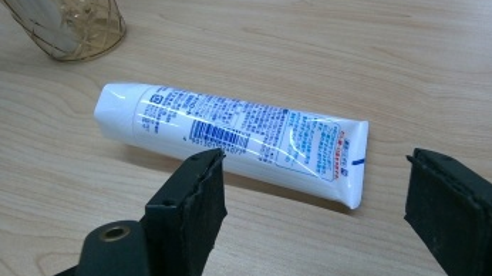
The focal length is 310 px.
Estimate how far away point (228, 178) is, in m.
0.182
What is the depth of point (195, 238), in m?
0.076
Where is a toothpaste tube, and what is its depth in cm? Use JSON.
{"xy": [238, 140], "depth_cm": 16.5}
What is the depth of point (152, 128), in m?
0.168
